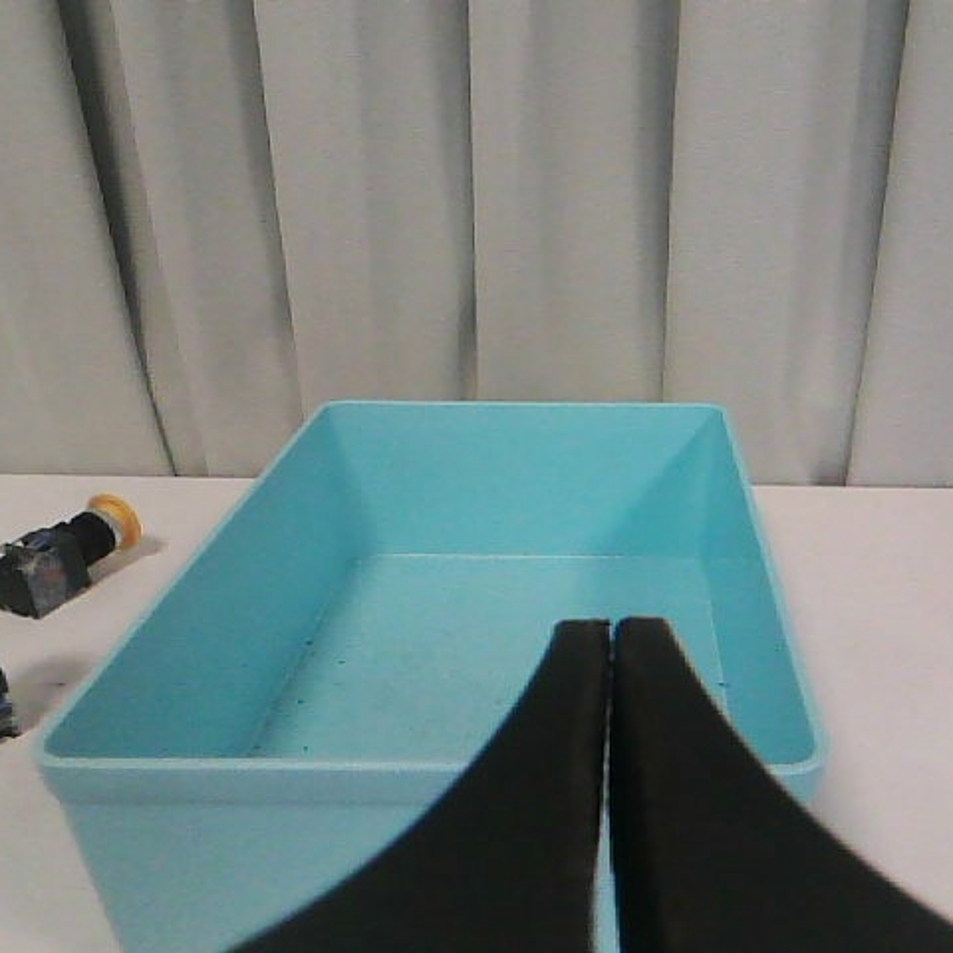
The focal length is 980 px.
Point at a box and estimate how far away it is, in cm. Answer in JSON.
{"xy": [221, 785], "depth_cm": 28.5}
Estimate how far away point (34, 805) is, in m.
0.409
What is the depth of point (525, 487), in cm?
58.1
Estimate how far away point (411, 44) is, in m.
0.574
